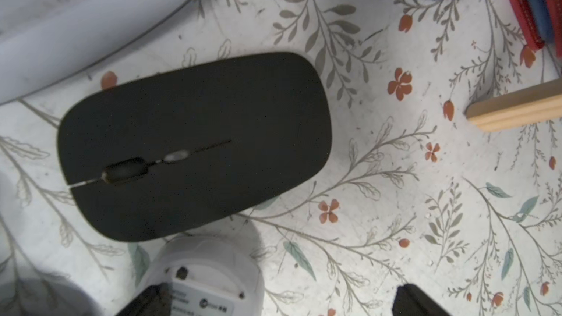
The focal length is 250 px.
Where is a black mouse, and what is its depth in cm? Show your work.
Pixel: (184, 145)
Endpoints: (69, 184), (327, 102)
Size in the image = √((327 − 69)² + (184 − 102)²) = 271 px
Physical size ≈ 10.8 cm
Distance from the camera = focal length × physical size ÷ size in the image = 250 × 10.8 ÷ 271 = 10.0 cm
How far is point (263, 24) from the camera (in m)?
0.12
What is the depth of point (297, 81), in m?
0.11
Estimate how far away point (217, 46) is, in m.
0.11
